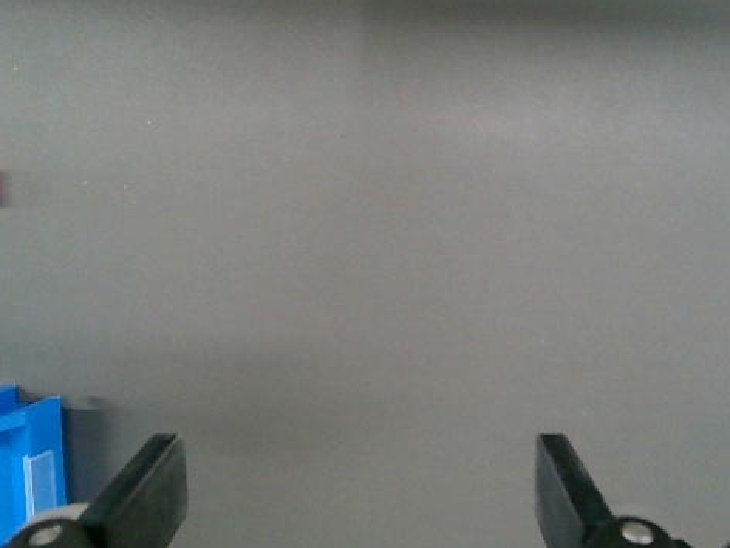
What is the distance between the camera and pixel x=17, y=75 in mm?
Answer: 613 millimeters
What's the distance to pixel x=214, y=471 from the camera position in mm?
Answer: 658 millimeters
Range to pixel x=651, y=123 in mm?
Answer: 565 millimeters
How far away does pixel x=245, y=397 sit from the point where this was shot in mm?
Answer: 642 millimeters
How far into the scene is pixel x=56, y=282, counting from the camera in mm?
Answer: 641 millimeters
Estimate the true distance between pixel x=651, y=123 and pixel x=144, y=412. In mm, please.
Answer: 600 millimeters
